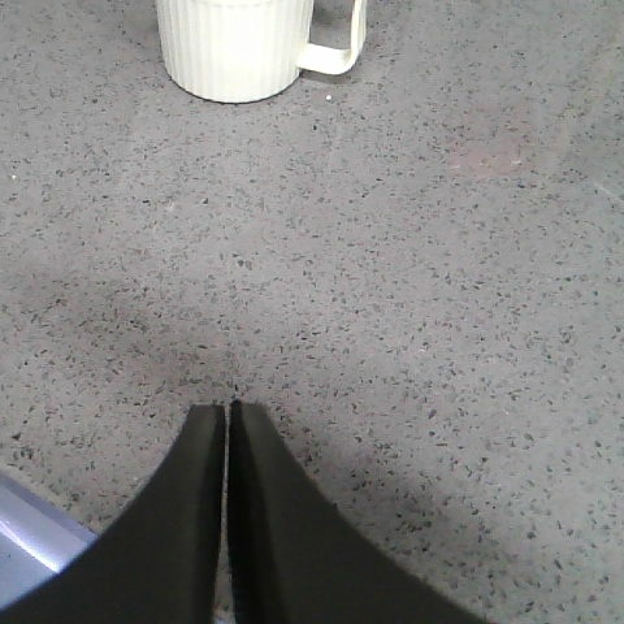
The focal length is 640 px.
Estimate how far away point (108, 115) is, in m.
0.32
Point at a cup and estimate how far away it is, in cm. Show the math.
Position in the image: (230, 51)
Edge pixels: (163, 51), (360, 51)
Apparent span = 360 - 163 = 197 px
Physical span ≈ 9.7 cm
Depth = focal length × physical span / apparent span = 640 × 9.7 / 197 = 31.5 cm
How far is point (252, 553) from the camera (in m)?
0.07
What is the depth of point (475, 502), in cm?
20.8
